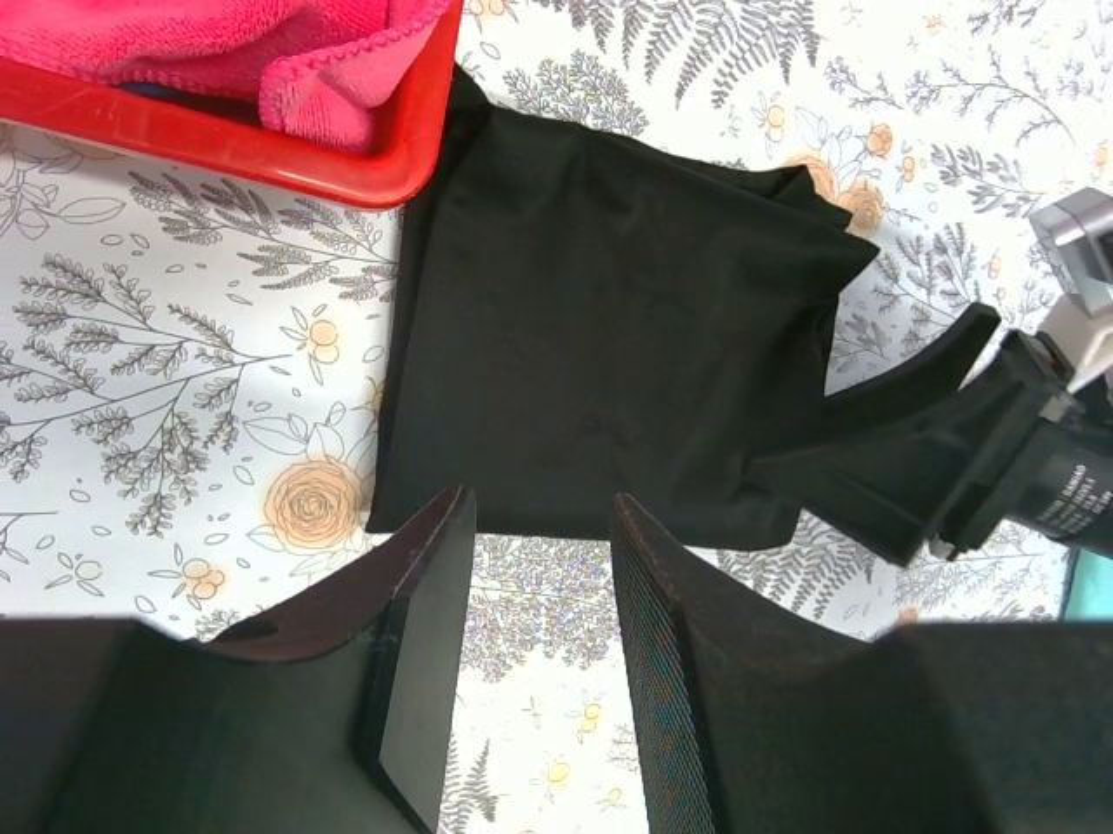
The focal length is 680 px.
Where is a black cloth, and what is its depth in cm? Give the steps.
Pixel: (616, 304)
Endpoints: (556, 536), (662, 154)
Apparent span = √((662 − 556)² + (536 − 154)²) = 396 px
Physical span ≈ 18.5 cm
Distance from the camera = focal length × physical span / apparent span = 680 × 18.5 / 396 = 31.8 cm
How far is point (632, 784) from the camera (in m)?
0.383
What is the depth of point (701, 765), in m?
0.064
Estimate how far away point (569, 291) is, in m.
0.309
